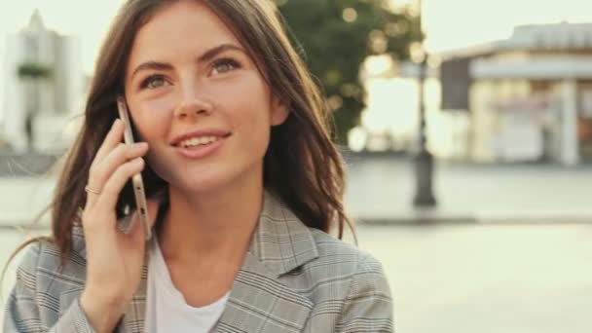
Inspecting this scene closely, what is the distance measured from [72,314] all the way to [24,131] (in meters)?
42.0

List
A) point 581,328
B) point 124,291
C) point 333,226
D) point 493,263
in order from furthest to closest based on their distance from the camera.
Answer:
point 493,263 > point 581,328 > point 333,226 > point 124,291

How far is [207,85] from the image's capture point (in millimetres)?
1690

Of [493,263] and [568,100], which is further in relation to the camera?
[568,100]

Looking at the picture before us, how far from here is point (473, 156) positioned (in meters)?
43.1

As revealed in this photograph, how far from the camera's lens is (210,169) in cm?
172

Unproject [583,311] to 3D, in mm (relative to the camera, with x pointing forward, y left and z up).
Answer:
(7922, -2289, -1150)

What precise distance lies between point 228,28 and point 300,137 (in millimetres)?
364

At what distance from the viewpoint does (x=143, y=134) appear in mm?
1745

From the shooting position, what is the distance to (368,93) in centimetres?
4022

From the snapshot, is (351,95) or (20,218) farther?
(351,95)

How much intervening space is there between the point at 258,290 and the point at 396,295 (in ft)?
22.7

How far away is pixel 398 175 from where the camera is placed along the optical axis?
103 feet

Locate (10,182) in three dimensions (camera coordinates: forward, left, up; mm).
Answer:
(29766, 8541, -480)

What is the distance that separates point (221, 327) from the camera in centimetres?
171

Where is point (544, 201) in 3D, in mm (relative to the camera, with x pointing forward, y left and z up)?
(19672, -4914, -683)

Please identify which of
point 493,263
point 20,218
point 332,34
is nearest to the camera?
point 493,263

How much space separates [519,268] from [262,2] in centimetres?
895

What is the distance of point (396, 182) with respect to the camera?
27.2 m

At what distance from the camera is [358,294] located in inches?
67.7

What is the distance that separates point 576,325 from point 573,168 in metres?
28.5

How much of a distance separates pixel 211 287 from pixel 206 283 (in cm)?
1

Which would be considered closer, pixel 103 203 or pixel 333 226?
pixel 103 203
